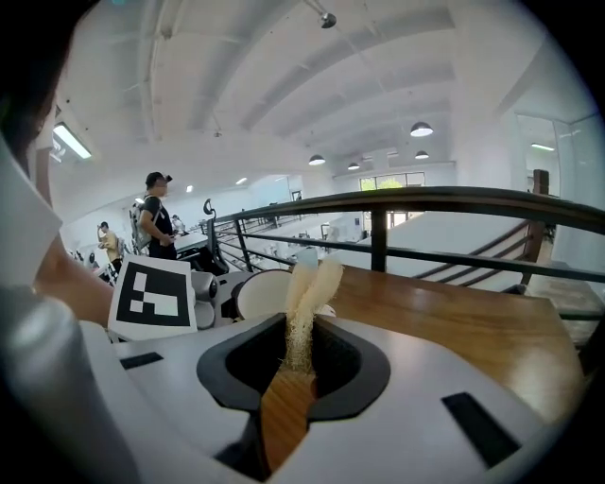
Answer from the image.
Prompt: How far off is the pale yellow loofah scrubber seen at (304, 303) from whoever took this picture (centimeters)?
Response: 9.6 cm

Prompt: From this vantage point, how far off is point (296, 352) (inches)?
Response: 3.4 in

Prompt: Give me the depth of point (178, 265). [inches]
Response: 4.3 in

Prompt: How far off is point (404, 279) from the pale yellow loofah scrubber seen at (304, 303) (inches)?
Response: 17.9 in

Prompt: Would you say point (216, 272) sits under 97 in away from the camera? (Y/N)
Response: Y

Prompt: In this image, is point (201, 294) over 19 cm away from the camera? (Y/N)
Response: N

